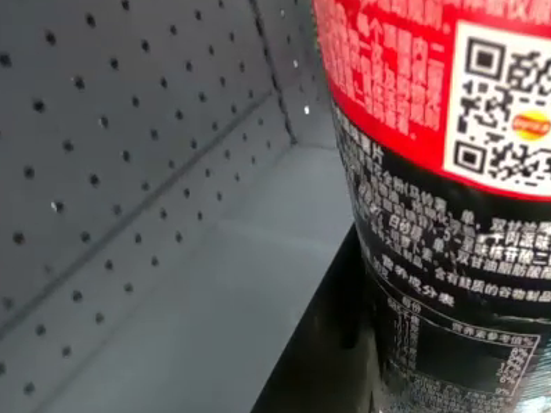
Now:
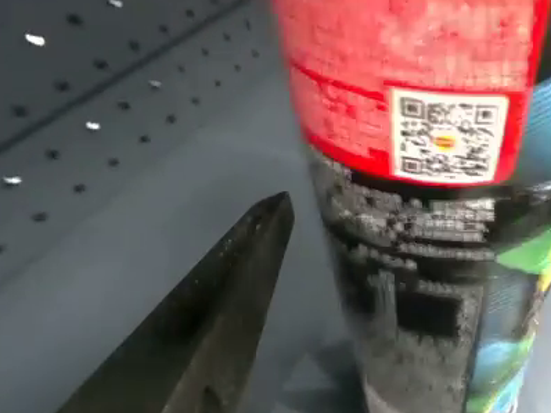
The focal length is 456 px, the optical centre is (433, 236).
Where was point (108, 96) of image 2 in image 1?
[149, 208]
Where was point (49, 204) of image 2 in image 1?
[104, 308]
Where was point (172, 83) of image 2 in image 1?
[200, 186]
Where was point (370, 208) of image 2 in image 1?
moved
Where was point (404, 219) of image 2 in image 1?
moved
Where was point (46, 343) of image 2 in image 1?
out of view
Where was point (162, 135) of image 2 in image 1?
[194, 233]
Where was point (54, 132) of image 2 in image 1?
[108, 247]
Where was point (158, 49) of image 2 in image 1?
[188, 161]
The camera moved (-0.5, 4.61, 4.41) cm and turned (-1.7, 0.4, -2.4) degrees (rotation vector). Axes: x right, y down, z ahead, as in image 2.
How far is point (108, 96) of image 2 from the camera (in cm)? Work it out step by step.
In image 1: (149, 208)
Lens distortion: small
Corrected for the turn = (149, 208) rotated by (1.7, -0.4, 2.4) degrees = (146, 182)
Disparity in y = 182 - 96 = 86 px
Pixels from centre = 182 - 236 = -54 px
Depth = (focal length × move down - pixels from centre × move ahead) / disparity = (456 × 4.61 - (-54) × 4.41) / 86 = (2102.16 - (-238.14)) / 86 = 2340.3 / 86 = 27.2 cm
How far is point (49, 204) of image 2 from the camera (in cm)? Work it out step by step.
In image 1: (104, 308)
Lens distortion: small
Corrected for the turn = (104, 308) rotated by (1.7, -0.4, 2.4) degrees = (98, 281)
Disparity in y = 281 - 204 = 77 px
Pixels from centre = 281 - 236 = 45 px
Depth = (focal length × move down - pixels from centre × move ahead) / disparity = (456 × 4.61 - 45 × 4.41) / 77 = (2102.16 - 198.45) / 77 = 1903.71 / 77 = 24.7 cm
